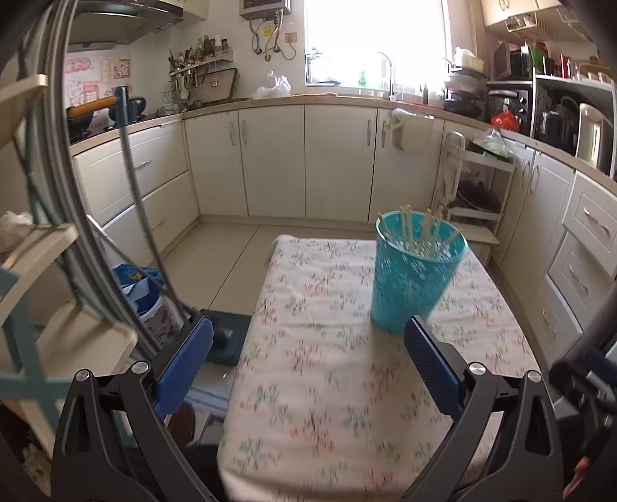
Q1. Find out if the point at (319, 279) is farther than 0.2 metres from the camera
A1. Yes

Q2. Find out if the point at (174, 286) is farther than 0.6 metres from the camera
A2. Yes

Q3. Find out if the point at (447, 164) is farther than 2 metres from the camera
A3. No

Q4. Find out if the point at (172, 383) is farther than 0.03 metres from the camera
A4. Yes

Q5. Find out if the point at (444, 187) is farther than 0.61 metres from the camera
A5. Yes

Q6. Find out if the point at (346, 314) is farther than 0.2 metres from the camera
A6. Yes

